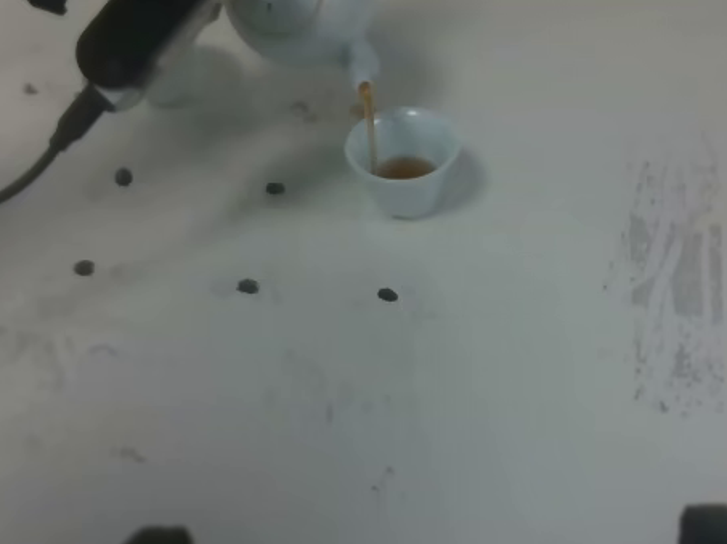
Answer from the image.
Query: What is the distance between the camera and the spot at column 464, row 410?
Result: Around 44 cm.
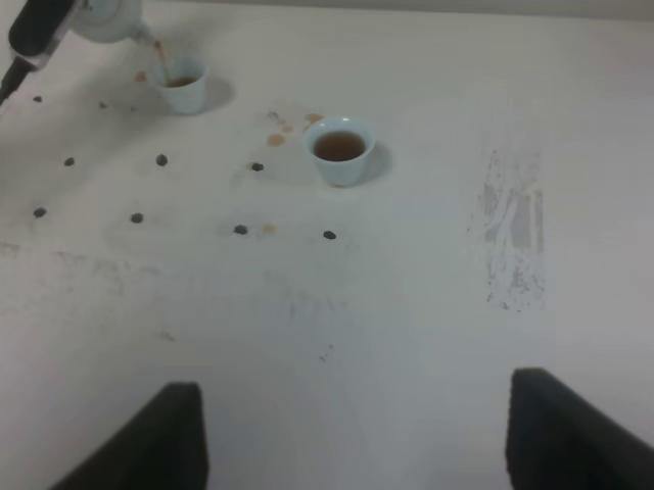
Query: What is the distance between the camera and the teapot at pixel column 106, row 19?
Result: Around 54 cm.
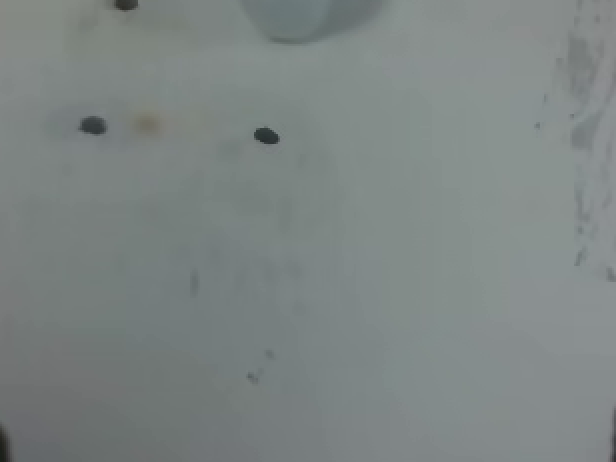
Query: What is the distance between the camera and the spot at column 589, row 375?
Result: Around 42 cm.
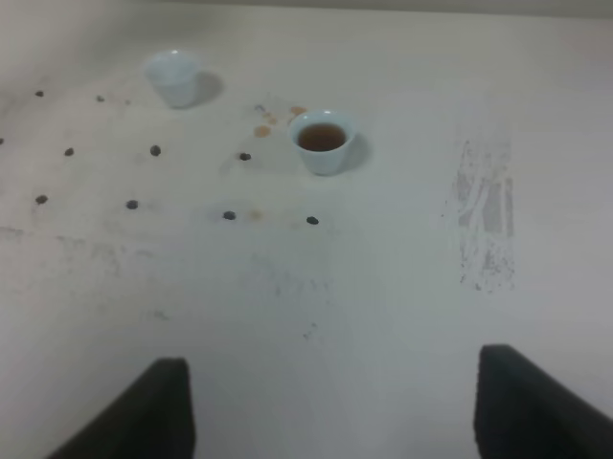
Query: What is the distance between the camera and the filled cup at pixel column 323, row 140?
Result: Around 52 cm.
